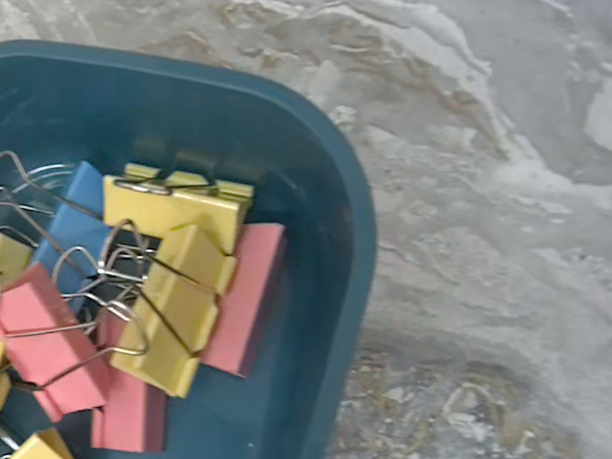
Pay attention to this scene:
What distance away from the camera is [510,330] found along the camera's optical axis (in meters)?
0.24

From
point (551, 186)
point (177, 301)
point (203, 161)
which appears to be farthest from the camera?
point (551, 186)

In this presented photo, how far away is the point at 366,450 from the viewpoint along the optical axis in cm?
22.9

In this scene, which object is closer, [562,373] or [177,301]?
[177,301]

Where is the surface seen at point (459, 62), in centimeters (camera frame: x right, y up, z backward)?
(4.9, 5.4, -26.6)

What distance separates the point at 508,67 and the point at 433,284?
7.7cm

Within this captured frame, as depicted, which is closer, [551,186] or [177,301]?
[177,301]

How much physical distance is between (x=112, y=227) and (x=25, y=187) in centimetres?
5.2

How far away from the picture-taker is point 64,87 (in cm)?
21.4

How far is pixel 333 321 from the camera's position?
0.18 metres

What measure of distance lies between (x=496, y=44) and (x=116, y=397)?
180 millimetres

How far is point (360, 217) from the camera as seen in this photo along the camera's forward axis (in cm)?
18.1

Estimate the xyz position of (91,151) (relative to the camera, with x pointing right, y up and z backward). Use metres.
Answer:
(-0.086, 0.032, -0.245)

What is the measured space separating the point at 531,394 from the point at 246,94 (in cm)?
13.2

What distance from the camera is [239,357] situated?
8.43 inches

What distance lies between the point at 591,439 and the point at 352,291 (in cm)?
10.6

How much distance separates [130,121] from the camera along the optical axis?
0.22 meters

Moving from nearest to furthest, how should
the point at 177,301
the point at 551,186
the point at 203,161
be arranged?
the point at 177,301 → the point at 203,161 → the point at 551,186

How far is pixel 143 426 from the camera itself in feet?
0.69

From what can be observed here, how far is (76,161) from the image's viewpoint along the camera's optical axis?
24.8cm

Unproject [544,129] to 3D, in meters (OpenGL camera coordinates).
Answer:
(0.074, 0.029, -0.260)

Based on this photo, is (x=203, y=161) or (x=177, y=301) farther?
(x=203, y=161)

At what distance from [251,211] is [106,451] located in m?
0.10
